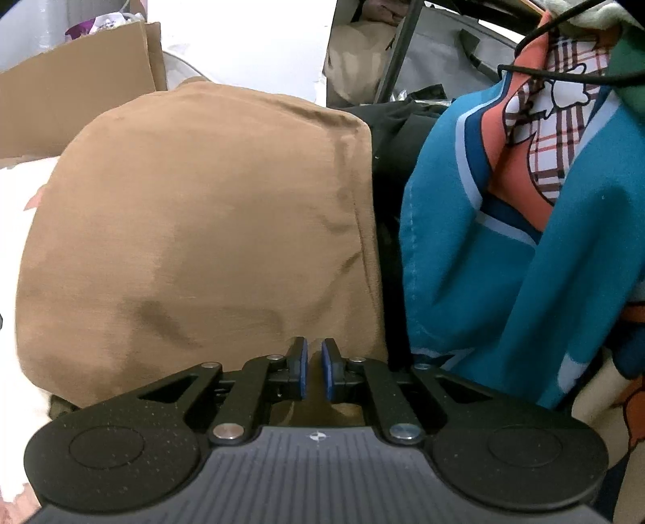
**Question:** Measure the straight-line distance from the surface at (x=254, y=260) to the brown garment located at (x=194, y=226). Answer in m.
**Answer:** 0.046 m or so.

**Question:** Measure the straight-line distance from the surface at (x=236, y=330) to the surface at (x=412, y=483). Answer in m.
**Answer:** 0.143 m or so.

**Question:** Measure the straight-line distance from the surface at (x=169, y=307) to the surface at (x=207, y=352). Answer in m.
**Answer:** 0.034 m or so.

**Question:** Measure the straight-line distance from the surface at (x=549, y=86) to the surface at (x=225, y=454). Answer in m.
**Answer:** 0.180 m or so.

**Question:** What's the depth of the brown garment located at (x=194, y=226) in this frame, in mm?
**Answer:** That's 177 mm.

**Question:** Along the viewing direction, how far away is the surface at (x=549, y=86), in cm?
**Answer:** The surface at (x=549, y=86) sits about 8.9 cm away.

